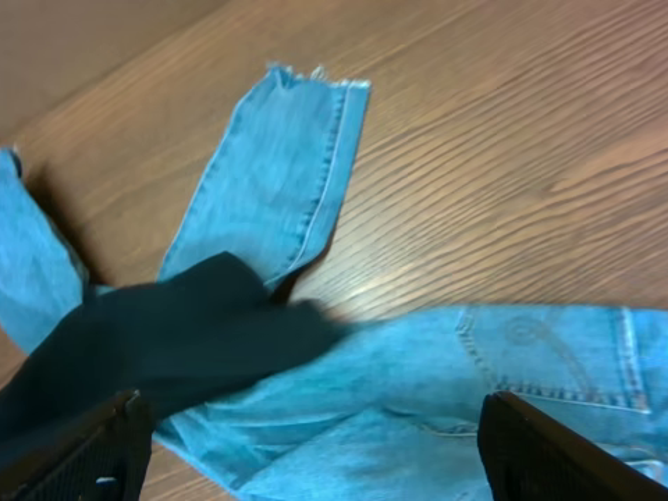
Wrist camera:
### Tell me which of the jeans at pixel column 500, row 376 and pixel column 405, row 480 sits nearer to the lens.
pixel column 405, row 480

### Tell me how far into the scene the black garment at pixel column 152, row 348 sits, measured from the camera. In centimeters, please. Round it. Leave out the unit.
41

### Depth to pixel column 224, row 141, please. In centimeters, please. Round it. Leave out the unit.
49

### Pixel column 560, row 156 vs pixel column 617, row 377, which is nearer the lens?
pixel column 617, row 377

